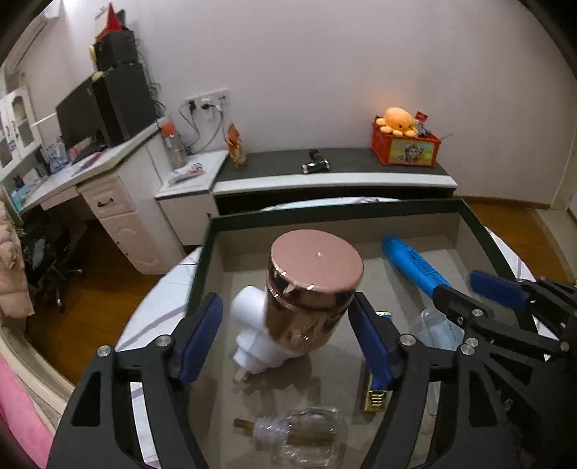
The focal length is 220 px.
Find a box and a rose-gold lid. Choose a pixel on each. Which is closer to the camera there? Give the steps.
Box: pixel (393, 150), depth ≈ 90.0 cm
Rose-gold lid: pixel (313, 259), depth ≈ 9.8 cm
Compare the depths: 9.8 < 90.0
Answer: rose-gold lid
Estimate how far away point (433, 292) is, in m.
0.129
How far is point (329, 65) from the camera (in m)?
0.809
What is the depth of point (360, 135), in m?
1.064
